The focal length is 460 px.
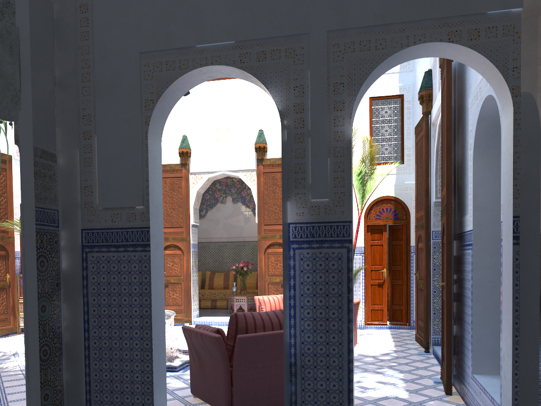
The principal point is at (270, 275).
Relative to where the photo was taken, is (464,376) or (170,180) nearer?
(464,376)

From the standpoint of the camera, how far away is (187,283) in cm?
721

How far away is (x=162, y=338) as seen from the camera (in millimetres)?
2355

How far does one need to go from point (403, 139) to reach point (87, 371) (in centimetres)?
552

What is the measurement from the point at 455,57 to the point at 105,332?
2.15m

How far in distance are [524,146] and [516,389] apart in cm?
118

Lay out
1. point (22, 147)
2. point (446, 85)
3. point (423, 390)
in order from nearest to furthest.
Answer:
point (22, 147) → point (446, 85) → point (423, 390)

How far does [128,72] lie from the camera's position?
2.38 m

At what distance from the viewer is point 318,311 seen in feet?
7.30

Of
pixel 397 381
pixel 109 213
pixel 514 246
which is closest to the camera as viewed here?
pixel 514 246

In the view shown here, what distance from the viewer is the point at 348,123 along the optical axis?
216 centimetres

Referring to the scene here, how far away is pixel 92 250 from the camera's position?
2.46 metres

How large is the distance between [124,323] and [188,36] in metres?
1.49

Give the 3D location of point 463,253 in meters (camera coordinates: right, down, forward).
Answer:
(1.36, -0.16, 3.26)

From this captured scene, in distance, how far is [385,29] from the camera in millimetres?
2112

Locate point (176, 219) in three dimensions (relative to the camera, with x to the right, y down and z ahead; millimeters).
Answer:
(-1467, -878, 7198)

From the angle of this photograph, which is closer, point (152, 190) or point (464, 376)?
point (152, 190)

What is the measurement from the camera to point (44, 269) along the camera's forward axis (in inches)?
94.0

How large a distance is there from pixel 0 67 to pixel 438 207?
398 cm

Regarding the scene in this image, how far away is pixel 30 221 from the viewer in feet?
7.25

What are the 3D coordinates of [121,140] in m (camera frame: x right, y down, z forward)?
(-0.77, -0.70, 2.40)

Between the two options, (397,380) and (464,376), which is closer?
(464,376)

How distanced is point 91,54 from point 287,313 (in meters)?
1.70
